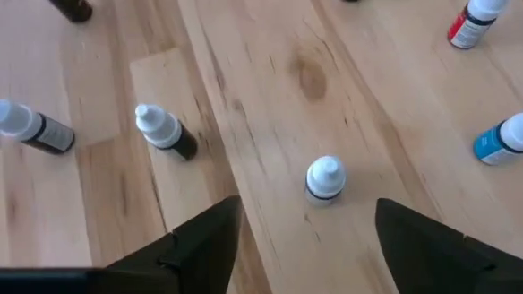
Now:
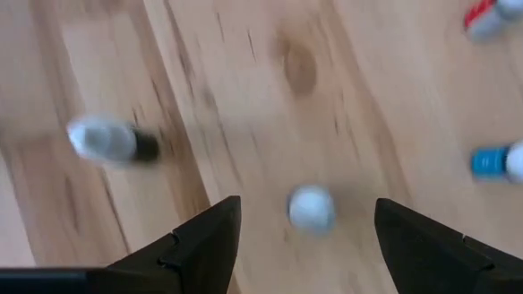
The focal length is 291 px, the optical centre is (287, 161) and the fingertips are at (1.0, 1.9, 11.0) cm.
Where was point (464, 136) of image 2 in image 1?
[463, 126]
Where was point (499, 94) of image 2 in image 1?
[489, 89]
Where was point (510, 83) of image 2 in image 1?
[497, 80]
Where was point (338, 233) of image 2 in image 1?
[354, 213]
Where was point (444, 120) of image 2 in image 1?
[443, 113]
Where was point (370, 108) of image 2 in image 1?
[374, 106]
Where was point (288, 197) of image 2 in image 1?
[307, 184]
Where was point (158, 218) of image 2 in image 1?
[193, 204]
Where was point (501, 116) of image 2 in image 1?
[494, 108]
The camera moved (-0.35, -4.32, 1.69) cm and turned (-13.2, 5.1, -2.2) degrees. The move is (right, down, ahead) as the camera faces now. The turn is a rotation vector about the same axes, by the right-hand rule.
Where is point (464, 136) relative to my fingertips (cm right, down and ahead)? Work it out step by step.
Same point in image 1: (463, 126)
Lens distortion: small
Corrected for the turn = (463, 126) rotated by (13.2, -5.1, 2.2) degrees = (440, 65)
Parallax in y = 65 - 136 = -71 px
Pixels from centre = 65 - 161 = -96 px
Depth = (focal length × move down - pixels from centre × move ahead) / parallax = (291 × (-4.32) - (-96) × 1.69) / (-71) = (-1257.12 - (-162.24)) / (-71) = -1094.88 / (-71) = 15.4 cm
Right of the camera = (x - centre x) × depth / focal length = (464 - 287) × 15.4 / 291 = 9.4 cm
Down from the camera = (y - centre y) × depth / focal length = (136 - 161) × 15.4 / 291 = -1.3 cm
From the fingertips = (right, down, depth) - fingertips = (9.4, -1.3, 15.4) - (1.0, 1.9, 11.0) = (8.4, -3.2, 4.4) cm
Between the fingers? no
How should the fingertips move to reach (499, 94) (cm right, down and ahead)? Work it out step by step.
Same point in image 1: (489, 89)
Lens distortion: small
Corrected for the turn = (489, 89) rotated by (13.2, -5.1, 2.2) degrees = (471, 27)
Parallax in y = 27 - 94 = -67 px
Pixels from centre = 27 - 161 = -134 px
Depth = (focal length × move down - pixels from centre × move ahead) / parallax = (291 × (-4.32) - (-134) × 1.69) / (-67) = (-1257.12 - (-226.46)) / (-67) = -1030.66 / (-67) = 15.4 cm
Right of the camera = (x - centre x) × depth / focal length = (499 - 287) × 15.4 / 291 = 11.2 cm
Down from the camera = (y - centre y) × depth / focal length = (94 - 161) × 15.4 / 291 = -3.5 cm
From the fingertips = (right, down, depth) - fingertips = (11.2, -3.5, 15.4) - (1.0, 1.9, 11.0) = (10.2, -5.4, 4.4) cm
Between the fingers? no
